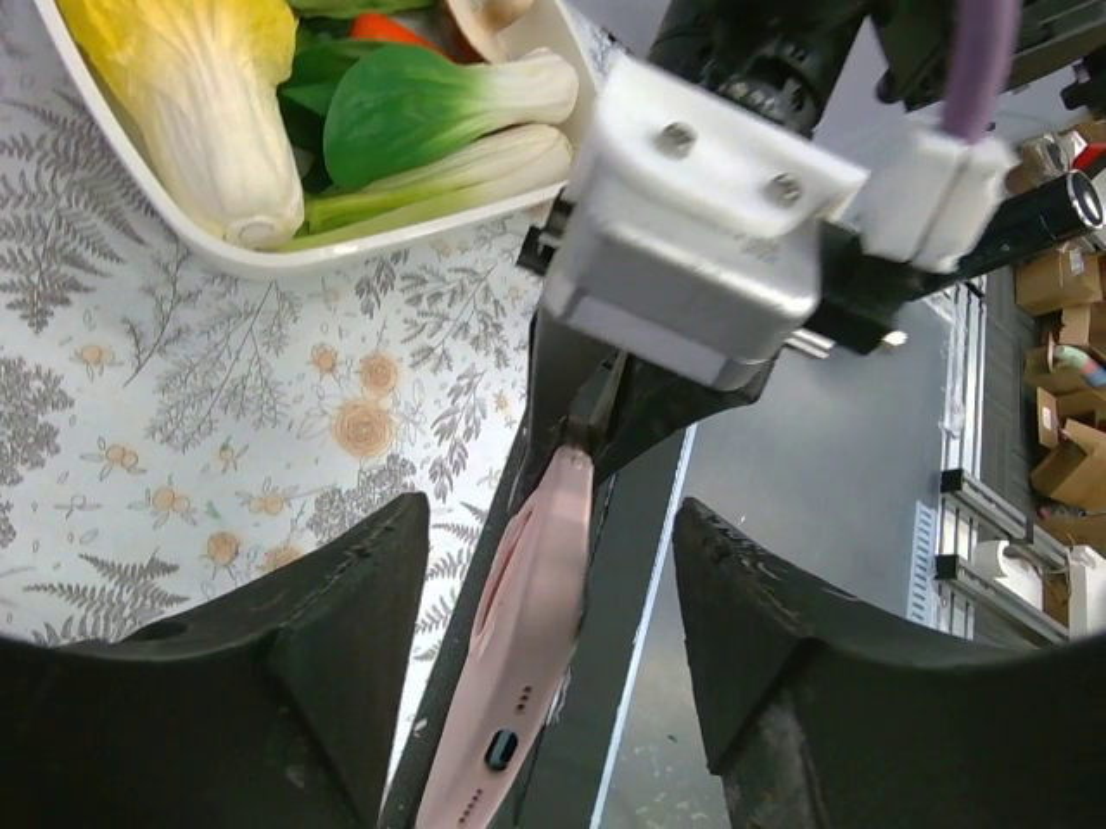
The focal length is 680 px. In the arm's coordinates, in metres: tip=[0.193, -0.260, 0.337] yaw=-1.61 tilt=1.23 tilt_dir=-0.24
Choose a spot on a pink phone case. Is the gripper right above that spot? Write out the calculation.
Pink phone case: pixel (508, 712)
Spot straight below the gripper: (285, 585)
Gap right in the picture ≈ -0.002 m
Gap up in the picture ≈ -0.043 m
Picture right, in the arm's axes = (cos(yaw), sin(yaw)) = (cos(-1.61), sin(-1.61)) = (-0.039, -0.999)
Picture up, in the arm's axes = (-sin(yaw), cos(yaw)) = (0.999, -0.039)
Move = gap right × picture right + gap up × picture up = -0.002 × (-0.039, -0.999) + (-0.043) × (0.999, -0.039) = (-0.043, 0.004) m
Goal = tip + move = (0.193, -0.260) + (-0.043, 0.004) = (0.150, -0.256) m
Distance to move = √((-0.043)² + 0.004²) = 0.043 m
Lined up (within 0.02 m)? 0.043 ≥ 0.02, so no
